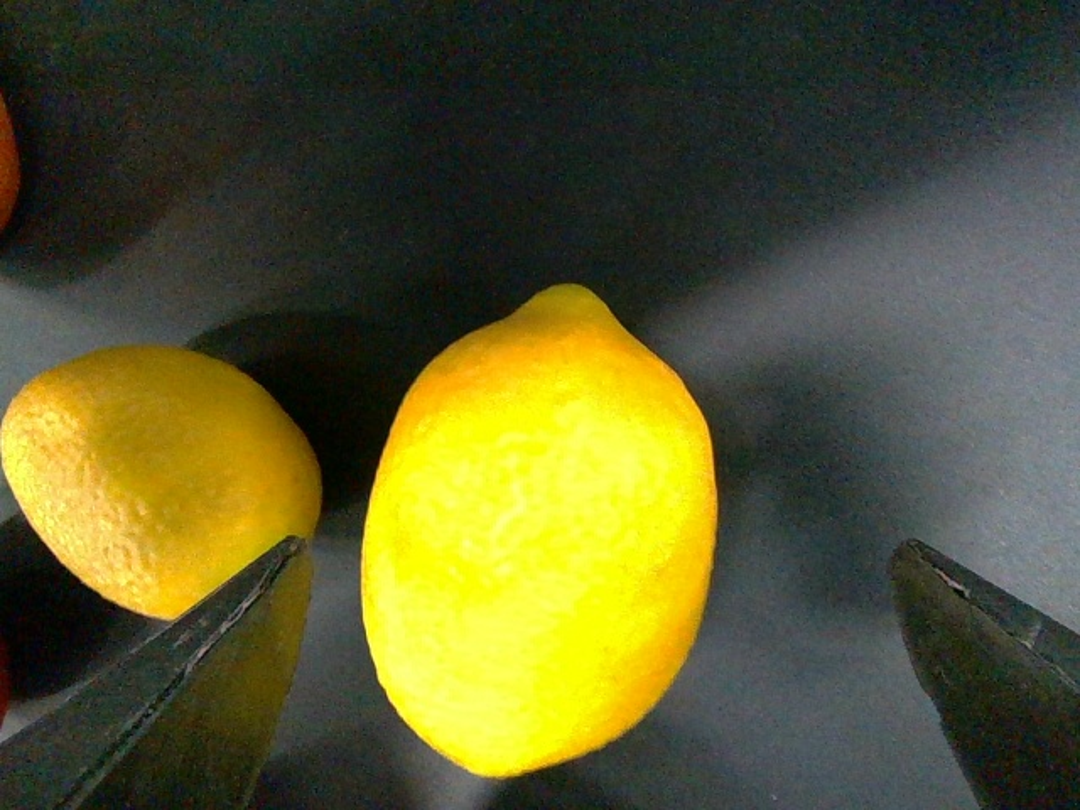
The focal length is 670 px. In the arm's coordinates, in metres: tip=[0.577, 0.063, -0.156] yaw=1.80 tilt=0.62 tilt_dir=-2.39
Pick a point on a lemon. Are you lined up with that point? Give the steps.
Lemon: pixel (542, 527)
Going straight down, the gripper lands at: (592, 564)
Error right in the image ≈ -0.006 m
Error up in the image ≈ 0.005 m
Image right, in the arm's axes = (cos(yaw), sin(yaw)) = (cos(1.80), sin(1.80)) = (-0.227, 0.974)
Image up, in the arm's axes = (-sin(yaw), cos(yaw)) = (-0.974, -0.227)
Move = error right × image right + error up × image up = -0.006 × (-0.227, 0.974) + 0.005 × (-0.974, -0.227) = (-0.004, -0.007) m
New position = tip + move = (0.577, 0.063) + (-0.004, -0.007) = (0.573, 0.056) m
Length of the move = √((-0.004)² + (-0.007)²) = 0.008 m
Lined up (within 0.02 m)? 0.008 < 0.02, so yes
